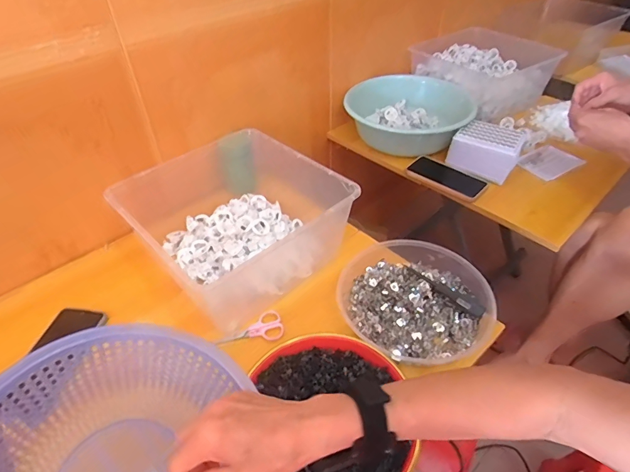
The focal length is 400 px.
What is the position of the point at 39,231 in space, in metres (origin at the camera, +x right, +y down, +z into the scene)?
(-0.459, -0.007, 0.668)

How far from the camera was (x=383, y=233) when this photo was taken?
111.1 cm

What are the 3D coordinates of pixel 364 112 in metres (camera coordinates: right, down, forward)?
(0.139, -0.350, 1.133)

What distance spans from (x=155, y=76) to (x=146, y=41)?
0.177 feet

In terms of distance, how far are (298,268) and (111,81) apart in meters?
0.412

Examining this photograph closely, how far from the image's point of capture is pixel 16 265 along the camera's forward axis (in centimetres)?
66.9

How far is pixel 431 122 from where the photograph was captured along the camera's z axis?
999 mm

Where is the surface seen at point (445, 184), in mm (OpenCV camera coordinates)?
(279, -110, 855)

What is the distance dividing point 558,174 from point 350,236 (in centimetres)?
49.4

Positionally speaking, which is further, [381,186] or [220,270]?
[381,186]

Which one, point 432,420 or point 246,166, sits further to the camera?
point 246,166

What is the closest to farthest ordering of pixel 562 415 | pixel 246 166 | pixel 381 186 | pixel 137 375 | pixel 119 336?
pixel 562 415
pixel 119 336
pixel 137 375
pixel 246 166
pixel 381 186

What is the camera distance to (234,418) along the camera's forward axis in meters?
0.302

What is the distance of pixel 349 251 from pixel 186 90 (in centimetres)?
42.2

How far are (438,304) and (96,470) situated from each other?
0.487m

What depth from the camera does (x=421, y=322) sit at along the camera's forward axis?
59.7 centimetres

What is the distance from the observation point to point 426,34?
114.3 cm

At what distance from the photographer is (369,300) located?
0.611 m

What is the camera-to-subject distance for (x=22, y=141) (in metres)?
0.583

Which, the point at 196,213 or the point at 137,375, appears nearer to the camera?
the point at 137,375

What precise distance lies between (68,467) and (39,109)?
0.472 meters

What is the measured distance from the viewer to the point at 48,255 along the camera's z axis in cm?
69.7

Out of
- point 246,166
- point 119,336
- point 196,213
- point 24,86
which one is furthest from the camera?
point 246,166
